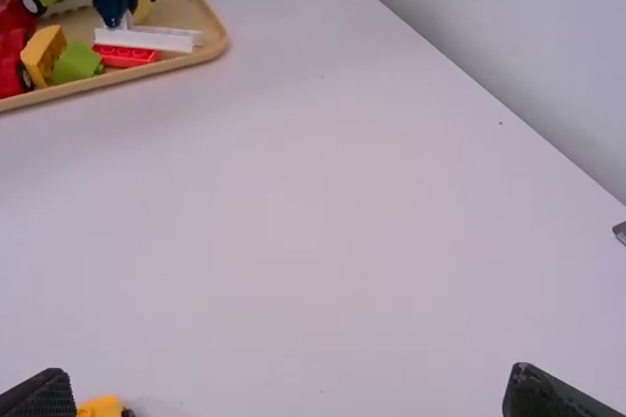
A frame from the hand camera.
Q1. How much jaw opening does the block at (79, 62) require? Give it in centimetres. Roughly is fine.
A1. 4

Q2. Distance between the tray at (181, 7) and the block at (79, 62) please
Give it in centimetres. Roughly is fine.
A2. 15

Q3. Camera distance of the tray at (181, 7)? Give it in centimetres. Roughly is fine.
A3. 50

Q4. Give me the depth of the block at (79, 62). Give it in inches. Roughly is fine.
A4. 16

